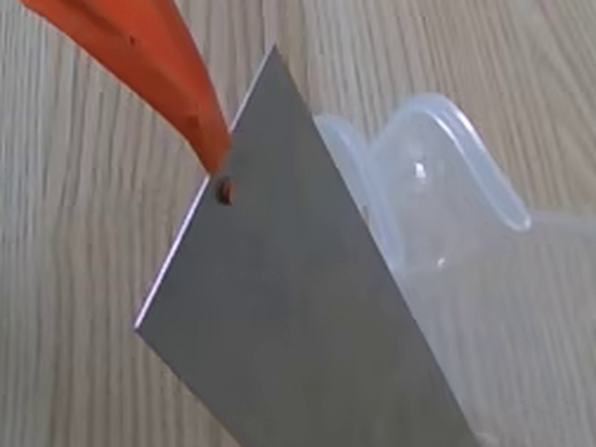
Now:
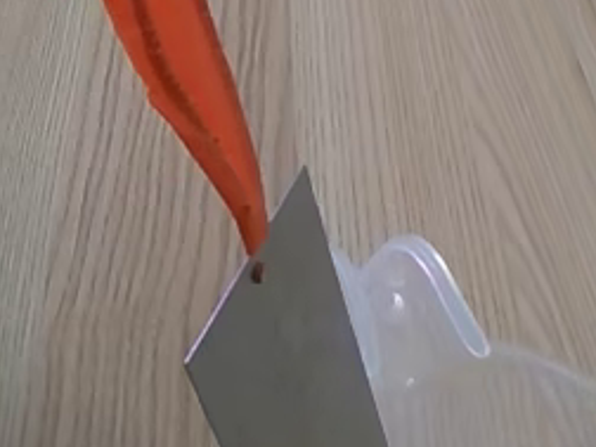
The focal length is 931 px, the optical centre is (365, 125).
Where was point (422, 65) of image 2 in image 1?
out of view
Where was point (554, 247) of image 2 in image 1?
out of view
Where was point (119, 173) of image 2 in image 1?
hidden
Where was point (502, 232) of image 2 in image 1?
[538, 62]
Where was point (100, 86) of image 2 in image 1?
out of view
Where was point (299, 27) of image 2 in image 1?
out of view
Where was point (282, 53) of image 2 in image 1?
out of view
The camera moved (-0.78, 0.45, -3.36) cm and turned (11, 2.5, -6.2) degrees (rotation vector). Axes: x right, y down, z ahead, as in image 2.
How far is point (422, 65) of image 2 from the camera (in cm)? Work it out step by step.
Same point in image 1: out of view, so can't triangulate
Depth ≈ 41.1 cm
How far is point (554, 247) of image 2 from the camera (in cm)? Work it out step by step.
Same point in image 1: out of view, so can't triangulate
Depth ≈ 35.1 cm
